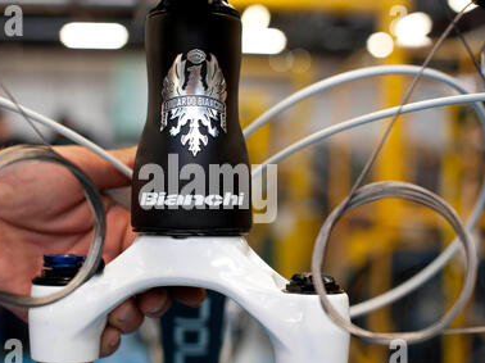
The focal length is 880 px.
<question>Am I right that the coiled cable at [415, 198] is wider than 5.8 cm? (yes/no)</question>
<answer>yes</answer>
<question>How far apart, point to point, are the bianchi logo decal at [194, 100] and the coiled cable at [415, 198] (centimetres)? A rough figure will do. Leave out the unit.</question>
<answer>13</answer>
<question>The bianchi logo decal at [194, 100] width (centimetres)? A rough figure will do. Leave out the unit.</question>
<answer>3</answer>
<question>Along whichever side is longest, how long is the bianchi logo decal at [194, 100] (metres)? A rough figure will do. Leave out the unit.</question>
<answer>0.06</answer>
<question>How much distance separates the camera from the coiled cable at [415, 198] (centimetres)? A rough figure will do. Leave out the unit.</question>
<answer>45</answer>
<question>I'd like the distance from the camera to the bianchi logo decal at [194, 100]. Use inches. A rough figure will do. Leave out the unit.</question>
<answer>19</answer>
